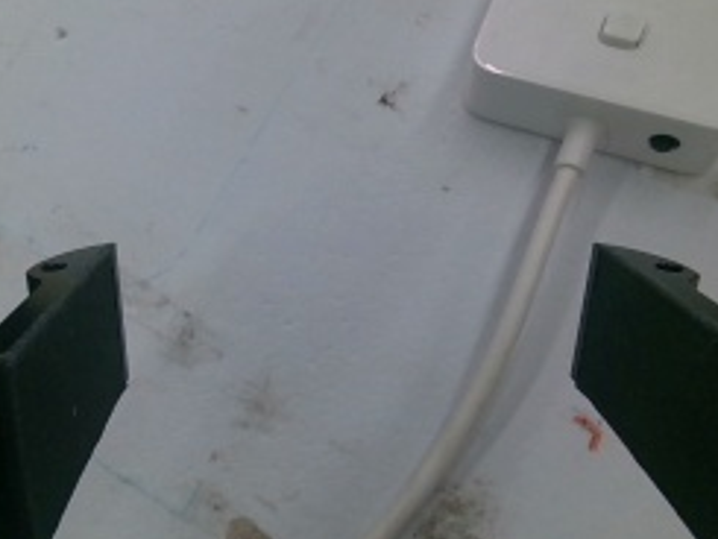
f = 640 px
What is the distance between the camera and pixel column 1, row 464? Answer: About 6.9 cm from the camera.
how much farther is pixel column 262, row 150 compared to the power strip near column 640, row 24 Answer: Estimated 3.7 cm.
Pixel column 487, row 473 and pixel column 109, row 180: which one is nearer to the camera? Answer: Pixel column 487, row 473 is nearer the lens.
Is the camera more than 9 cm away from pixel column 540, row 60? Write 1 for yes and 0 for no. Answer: 1
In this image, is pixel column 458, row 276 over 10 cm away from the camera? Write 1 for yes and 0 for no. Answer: 1
